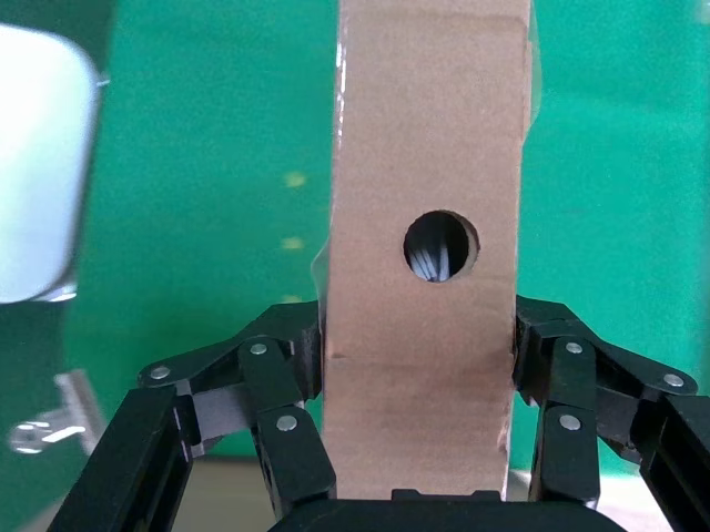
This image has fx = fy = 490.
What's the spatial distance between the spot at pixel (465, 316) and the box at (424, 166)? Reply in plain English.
As the crow flies, the spot at pixel (465, 316) to the box at (424, 166) is 4.1 cm.
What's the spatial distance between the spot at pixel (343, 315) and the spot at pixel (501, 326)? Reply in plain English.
As the crow flies, the spot at pixel (343, 315) to the spot at pixel (501, 326) is 4.2 cm.
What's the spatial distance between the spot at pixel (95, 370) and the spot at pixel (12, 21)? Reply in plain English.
As the crow flies, the spot at pixel (95, 370) to the spot at pixel (12, 21) is 35.0 cm.
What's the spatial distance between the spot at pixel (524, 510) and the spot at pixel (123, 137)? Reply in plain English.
As the crow flies, the spot at pixel (524, 510) to the spot at pixel (123, 137) is 48.9 cm.
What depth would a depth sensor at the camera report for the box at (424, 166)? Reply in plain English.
As far as I can tell, the box at (424, 166) is 12.6 cm from the camera.
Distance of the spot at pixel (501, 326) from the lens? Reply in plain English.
The distance between the lens and the spot at pixel (501, 326) is 12.6 cm.
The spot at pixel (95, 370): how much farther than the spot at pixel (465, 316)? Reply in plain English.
Compared with the spot at pixel (465, 316), the spot at pixel (95, 370) is farther from the lens by 32.5 cm.
